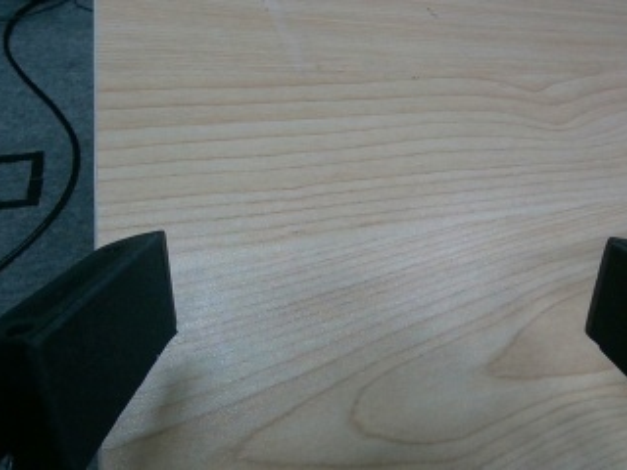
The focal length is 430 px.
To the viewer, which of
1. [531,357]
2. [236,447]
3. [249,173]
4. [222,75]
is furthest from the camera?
[222,75]

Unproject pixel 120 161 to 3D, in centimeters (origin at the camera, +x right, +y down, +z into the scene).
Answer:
(-6.5, -2.5, 14.9)

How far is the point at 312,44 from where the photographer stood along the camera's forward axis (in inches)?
8.07

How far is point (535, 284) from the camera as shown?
5.60 inches

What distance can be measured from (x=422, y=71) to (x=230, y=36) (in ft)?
0.305

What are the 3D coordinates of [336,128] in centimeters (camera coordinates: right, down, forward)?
(0.9, -4.3, 17.3)

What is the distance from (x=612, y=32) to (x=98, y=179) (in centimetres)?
31.6

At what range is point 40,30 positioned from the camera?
48.12 inches

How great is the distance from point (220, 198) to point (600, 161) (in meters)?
0.170

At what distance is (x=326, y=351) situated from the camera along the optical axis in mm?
120

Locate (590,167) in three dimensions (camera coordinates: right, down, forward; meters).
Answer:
(0.125, -0.031, 0.183)

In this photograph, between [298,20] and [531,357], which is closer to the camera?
[531,357]

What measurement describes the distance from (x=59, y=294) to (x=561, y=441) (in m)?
0.127

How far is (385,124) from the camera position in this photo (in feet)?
0.587

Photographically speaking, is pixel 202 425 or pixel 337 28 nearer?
pixel 202 425

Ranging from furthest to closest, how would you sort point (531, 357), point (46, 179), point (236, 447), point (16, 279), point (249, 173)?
point (46, 179) > point (16, 279) > point (249, 173) > point (531, 357) > point (236, 447)

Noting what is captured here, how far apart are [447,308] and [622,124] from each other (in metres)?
0.159

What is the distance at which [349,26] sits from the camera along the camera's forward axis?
21.9 cm

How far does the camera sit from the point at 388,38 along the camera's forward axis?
0.219 m

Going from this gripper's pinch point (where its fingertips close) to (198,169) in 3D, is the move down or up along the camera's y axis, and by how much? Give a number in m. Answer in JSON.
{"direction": "up", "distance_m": 0.030}

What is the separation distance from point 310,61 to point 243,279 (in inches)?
4.59

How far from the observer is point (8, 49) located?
1163 mm

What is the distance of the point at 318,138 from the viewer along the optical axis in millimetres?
168

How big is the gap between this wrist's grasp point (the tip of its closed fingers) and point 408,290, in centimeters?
2.8

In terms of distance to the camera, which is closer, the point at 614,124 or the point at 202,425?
the point at 202,425

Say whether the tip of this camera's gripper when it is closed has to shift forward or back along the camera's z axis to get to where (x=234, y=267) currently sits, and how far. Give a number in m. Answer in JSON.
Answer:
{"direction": "forward", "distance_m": 0.019}

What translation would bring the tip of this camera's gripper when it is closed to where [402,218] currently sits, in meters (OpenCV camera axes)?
(0.015, -0.014, 0.039)
